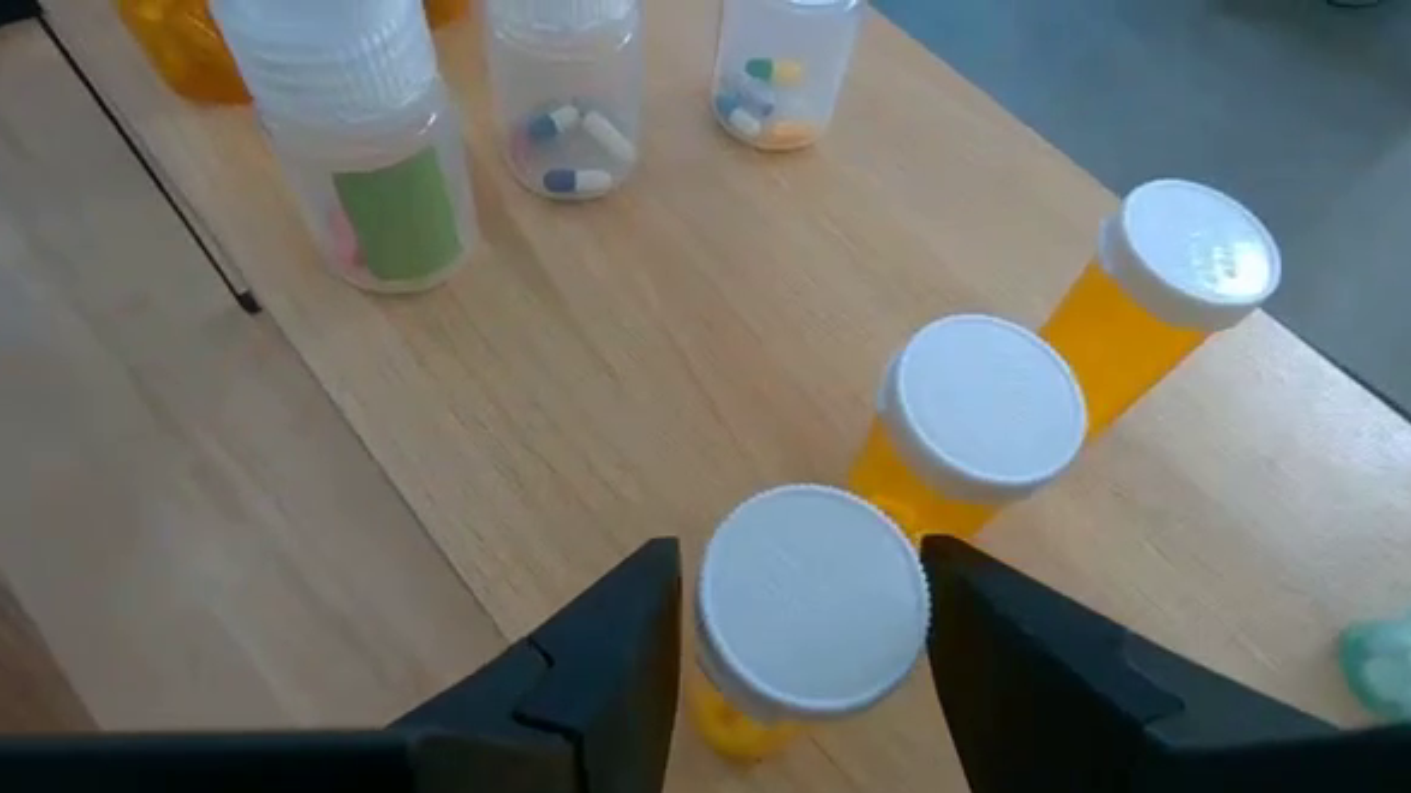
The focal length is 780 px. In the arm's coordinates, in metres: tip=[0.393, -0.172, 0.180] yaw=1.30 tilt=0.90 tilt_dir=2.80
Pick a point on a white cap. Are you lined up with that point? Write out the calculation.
White cap: at (811, 589)
Spot straight below the gripper: (813, 565)
Offset right in the picture ≈ -0.004 m
Offset up in the picture ≈ -0.012 m
Picture right, in the arm's axes = (cos(yaw), sin(yaw)) = (cos(1.30), sin(1.30)) = (0.267, 0.964)
Picture up, in the arm's axes = (-sin(yaw), cos(yaw)) = (-0.964, 0.267)
Move = offset right · picture right + offset up · picture up = -0.004 · (0.267, 0.964) + (-0.012) · (-0.964, 0.267) = (0.011, -0.007) m
Target = tip + move = (0.393, -0.172) + (0.011, -0.007) = (0.404, -0.179) m
Distance to move = √(0.011² + (-0.007)²) = 0.013 m
Lined up (within 0.02 m)? 0.013 < 0.02, so yes
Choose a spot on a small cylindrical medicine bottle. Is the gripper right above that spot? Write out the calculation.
Small cylindrical medicine bottle: at (566, 44)
Spot straight below the gripper: (813, 565)
Offset right in the picture ≈ -0.048 m
Offset up in the picture ≈ 0.108 m
Picture right, in the arm's axes = (cos(yaw), sin(yaw)) = (cos(1.30), sin(1.30)) = (0.267, 0.964)
Picture up, in the arm's axes = (-sin(yaw), cos(yaw)) = (-0.964, 0.267)
Move = offset right · picture right + offset up · picture up = -0.048 · (0.267, 0.964) + 0.108 · (-0.964, 0.267) = (-0.117, -0.017) m
Target = tip + move = (0.393, -0.172) + (-0.117, -0.017) = (0.276, -0.189) m
Distance to move = √((-0.117)² + (-0.017)²) = 0.118 m
Lined up (within 0.02 m)? 0.118 ≥ 0.02, so no
